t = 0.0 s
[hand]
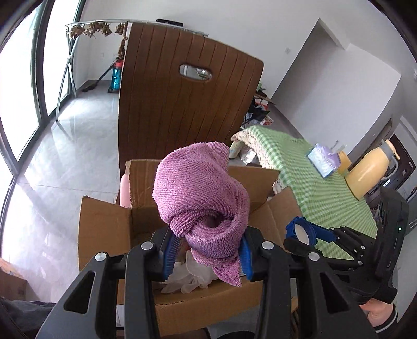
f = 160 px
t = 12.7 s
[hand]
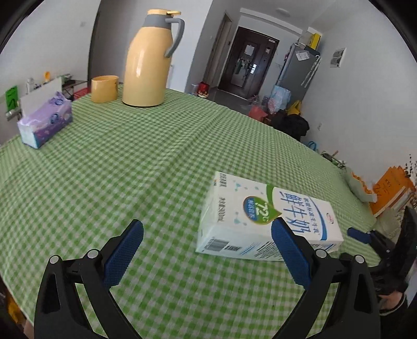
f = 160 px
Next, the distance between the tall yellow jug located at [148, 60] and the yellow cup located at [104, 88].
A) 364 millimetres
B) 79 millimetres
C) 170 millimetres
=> C
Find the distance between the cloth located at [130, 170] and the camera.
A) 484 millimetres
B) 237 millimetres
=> B
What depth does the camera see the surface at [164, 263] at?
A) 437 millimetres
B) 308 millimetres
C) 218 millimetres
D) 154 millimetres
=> D
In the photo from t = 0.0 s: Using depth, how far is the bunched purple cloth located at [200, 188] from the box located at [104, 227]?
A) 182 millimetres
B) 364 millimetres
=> A
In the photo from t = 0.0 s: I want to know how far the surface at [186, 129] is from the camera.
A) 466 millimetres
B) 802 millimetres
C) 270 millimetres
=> A
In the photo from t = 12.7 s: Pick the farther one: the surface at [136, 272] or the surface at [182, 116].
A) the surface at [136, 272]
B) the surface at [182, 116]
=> B
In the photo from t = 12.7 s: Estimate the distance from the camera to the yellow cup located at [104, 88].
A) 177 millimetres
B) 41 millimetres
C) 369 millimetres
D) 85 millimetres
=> C
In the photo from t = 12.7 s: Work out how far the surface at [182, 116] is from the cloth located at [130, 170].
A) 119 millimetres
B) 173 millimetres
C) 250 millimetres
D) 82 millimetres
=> C
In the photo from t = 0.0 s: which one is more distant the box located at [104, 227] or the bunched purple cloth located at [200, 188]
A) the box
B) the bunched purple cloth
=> A
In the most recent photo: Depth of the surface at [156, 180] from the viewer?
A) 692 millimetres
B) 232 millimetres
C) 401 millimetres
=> B
